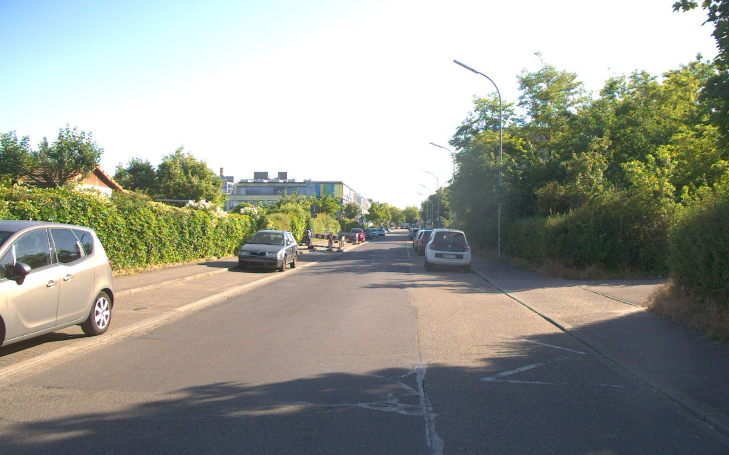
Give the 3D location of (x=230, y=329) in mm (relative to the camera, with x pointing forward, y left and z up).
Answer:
(9761, 2007, -1446)

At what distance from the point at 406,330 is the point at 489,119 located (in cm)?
3356

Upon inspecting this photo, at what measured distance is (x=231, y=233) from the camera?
98.2 ft

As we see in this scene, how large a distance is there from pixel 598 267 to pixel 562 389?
47.2 feet

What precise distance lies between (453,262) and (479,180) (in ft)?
63.4

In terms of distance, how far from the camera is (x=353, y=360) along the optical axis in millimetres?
7342

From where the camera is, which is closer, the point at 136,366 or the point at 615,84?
the point at 136,366

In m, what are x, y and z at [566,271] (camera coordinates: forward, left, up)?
(19.82, -6.17, -1.28)

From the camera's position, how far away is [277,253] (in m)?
24.1

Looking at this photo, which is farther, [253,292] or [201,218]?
[201,218]

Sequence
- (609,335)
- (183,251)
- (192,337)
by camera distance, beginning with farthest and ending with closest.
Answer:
(183,251)
(609,335)
(192,337)

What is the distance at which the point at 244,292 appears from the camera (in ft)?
52.5

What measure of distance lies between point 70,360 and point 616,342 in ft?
23.3

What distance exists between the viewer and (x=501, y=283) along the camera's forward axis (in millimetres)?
19830

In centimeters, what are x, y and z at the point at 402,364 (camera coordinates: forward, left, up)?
(724, -42, -146)

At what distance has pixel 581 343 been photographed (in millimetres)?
9228

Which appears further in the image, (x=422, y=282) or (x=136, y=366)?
(x=422, y=282)

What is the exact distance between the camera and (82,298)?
30.1 ft

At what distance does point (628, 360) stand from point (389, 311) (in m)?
4.93

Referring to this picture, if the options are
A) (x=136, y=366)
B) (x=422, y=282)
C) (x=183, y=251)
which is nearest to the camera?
(x=136, y=366)

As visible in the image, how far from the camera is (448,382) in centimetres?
640

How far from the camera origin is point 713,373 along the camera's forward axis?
23.0 feet

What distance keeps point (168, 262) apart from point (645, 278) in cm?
1555
